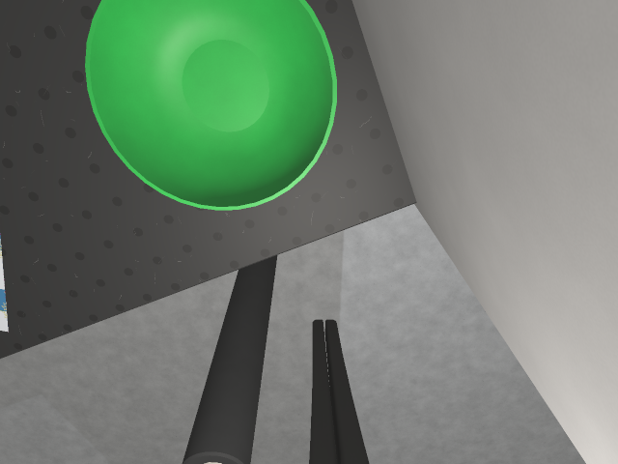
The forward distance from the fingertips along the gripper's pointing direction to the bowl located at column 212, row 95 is 21.6 centimeters.
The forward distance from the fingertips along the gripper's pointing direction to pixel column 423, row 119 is 8.9 centimeters.
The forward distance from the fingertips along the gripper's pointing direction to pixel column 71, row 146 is 22.3 centimeters.
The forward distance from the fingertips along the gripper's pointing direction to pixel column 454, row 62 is 1.9 centimeters.
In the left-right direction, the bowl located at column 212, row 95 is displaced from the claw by 7.9 centimeters left.
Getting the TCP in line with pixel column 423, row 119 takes 5.6 centimeters right and 6.3 centimeters up.
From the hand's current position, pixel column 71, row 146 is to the left.
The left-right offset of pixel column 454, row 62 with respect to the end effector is 4.2 centimeters right.
